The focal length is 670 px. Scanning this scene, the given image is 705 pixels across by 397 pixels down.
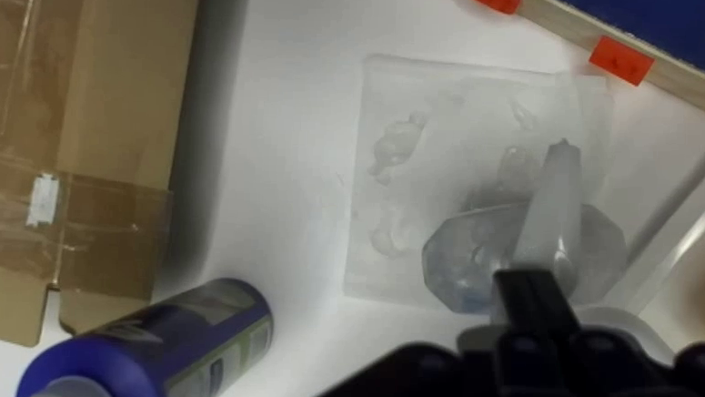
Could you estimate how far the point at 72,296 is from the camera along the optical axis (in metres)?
0.31

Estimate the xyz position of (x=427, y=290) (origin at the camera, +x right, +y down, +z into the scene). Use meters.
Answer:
(0.038, 0.047, 0.337)

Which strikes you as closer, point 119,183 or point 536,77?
point 119,183

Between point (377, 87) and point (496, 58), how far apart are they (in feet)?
0.20

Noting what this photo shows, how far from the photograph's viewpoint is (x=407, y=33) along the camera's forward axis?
335mm

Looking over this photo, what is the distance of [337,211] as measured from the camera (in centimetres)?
34.3

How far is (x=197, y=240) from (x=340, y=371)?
0.331 ft

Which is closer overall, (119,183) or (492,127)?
(119,183)

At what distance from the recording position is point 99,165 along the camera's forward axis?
0.988 feet

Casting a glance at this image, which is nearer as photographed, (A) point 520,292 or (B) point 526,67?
(A) point 520,292

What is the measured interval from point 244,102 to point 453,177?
0.11 metres

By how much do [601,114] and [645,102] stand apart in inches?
0.86

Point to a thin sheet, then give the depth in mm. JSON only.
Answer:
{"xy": [439, 104], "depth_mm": 334}

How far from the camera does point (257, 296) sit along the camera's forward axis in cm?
34.4

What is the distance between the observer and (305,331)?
1.140ft

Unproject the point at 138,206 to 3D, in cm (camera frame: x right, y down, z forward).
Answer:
(-9.5, 0.4, 30.8)

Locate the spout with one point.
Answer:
(561,176)

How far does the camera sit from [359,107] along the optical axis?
1.113 feet

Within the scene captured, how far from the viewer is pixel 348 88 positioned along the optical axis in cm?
34.0
